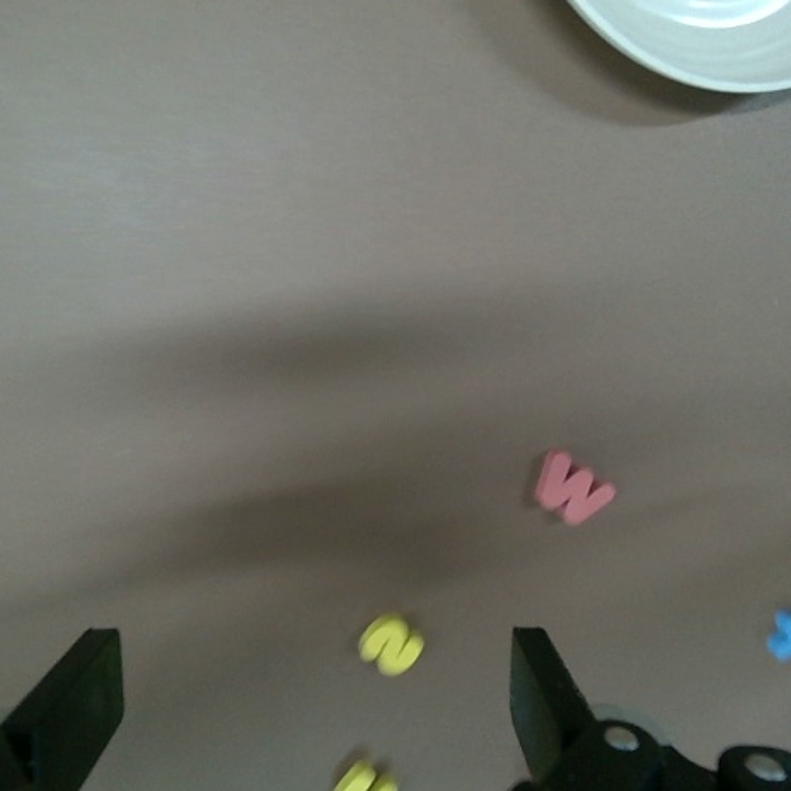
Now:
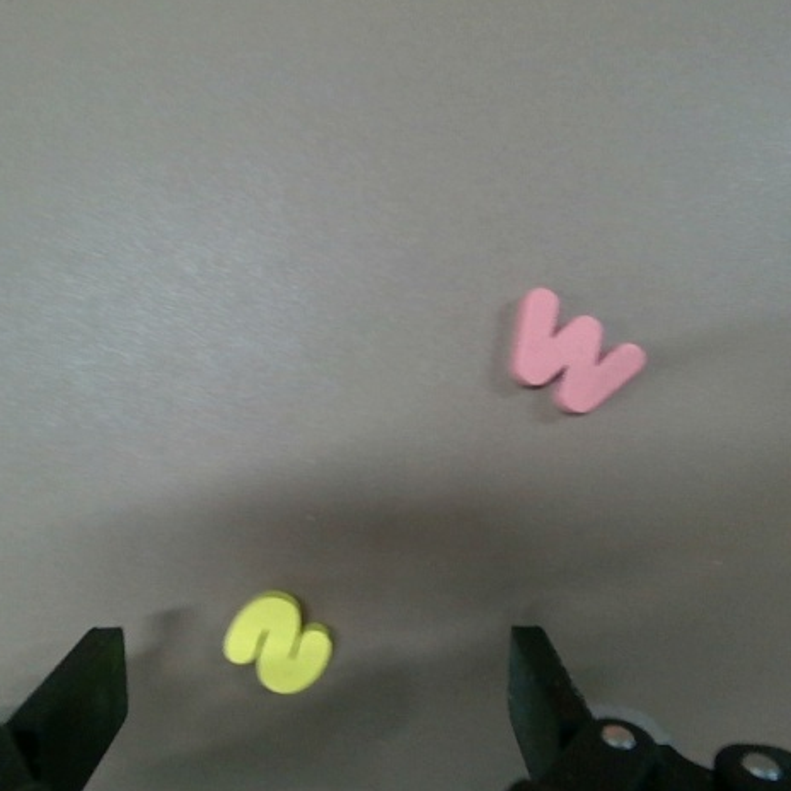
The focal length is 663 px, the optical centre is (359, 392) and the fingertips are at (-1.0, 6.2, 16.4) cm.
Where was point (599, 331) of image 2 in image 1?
[592, 476]
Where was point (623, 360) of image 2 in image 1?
[603, 493]
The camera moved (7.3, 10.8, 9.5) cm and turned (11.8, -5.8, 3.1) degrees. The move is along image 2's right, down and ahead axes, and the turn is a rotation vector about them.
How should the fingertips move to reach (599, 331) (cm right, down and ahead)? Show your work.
Same point in image 1: (592, 476)
Lens distortion: small
Without the rotation = (592, 476) rotated by (-11.8, 5.8, -3.1) degrees = (693, 611)
Parallax in y = 611 - 331 = 280 px
Pixels from centre = 611 - 392 = 219 px
Depth = (focal length * move down - pixels from centre * move ahead) / parallax = (663 * 10.8 - 219 * 9.5) / 280 = (7160.4 - 2080.5) / 280 = 5079.9 / 280 = 18.1 cm
Right of the camera = (x - centre x) * depth / focal length = (599 - 359) * 18.1 / 663 = 6.6 cm
Down from the camera = (y - centre y) * depth / focal length = (331 - 392) * 18.1 / 663 = -1.7 cm
Offset = (right, down, depth) - fingertips = (6.6, -1.7, 18.1) - (-1.0, 6.2, 16.4) = (7.6, -7.9, 1.7) cm
Is that point where the fingertips would close? no
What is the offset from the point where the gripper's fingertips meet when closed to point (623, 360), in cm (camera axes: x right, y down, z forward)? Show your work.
Same point in image 1: (603, 493)
Lens distortion: small
Without the rotation = (603, 493) rotated by (-11.8, 5.8, -3.1) degrees = (708, 631)
Parallax in y = 631 - 360 = 271 px
Pixels from centre = 631 - 392 = 239 px
Depth = (focal length * move down - pixels from centre * move ahead) / parallax = (663 * 10.8 - 239 * 9.5) / 271 = (7160.4 - 2270.5) / 271 = 4889.9 / 271 = 18.0 cm
Right of the camera = (x - centre x) * depth / focal length = (623 - 359) * 18.0 / 663 = 7.2 cm
Down from the camera = (y - centre y) * depth / focal length = (360 - 392) * 18.0 / 663 = -0.9 cm
Offset = (right, down, depth) - fingertips = (7.2, -0.9, 18.0) - (-1.0, 6.2, 16.4) = (8.2, -7.1, 1.6) cm
Is that point where the fingertips would close? no
